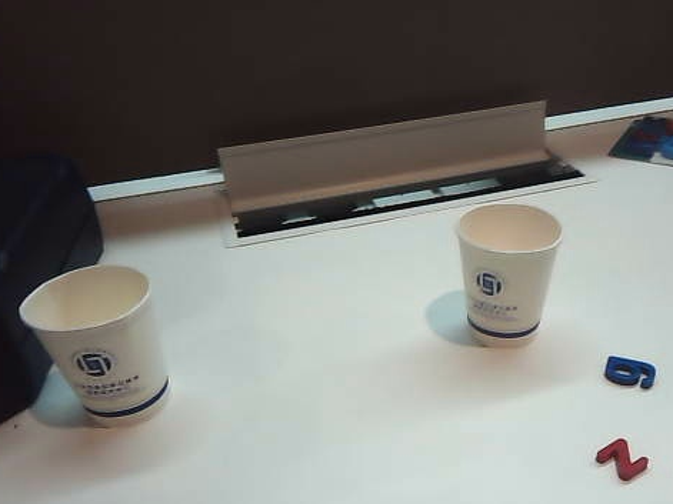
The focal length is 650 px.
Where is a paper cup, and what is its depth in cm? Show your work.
Pixel: (100, 334)
Endpoints: (67, 274), (160, 407)
Size in the image = √((160 − 67)² + (407 − 274)²) = 162 px
Physical size ≈ 10.1 cm
Distance from the camera = focal length × physical size ÷ size in the image = 650 × 10.1 ÷ 162 = 40.5 cm
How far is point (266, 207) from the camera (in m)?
0.679
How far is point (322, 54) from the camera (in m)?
0.670
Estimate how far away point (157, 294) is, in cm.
54.9
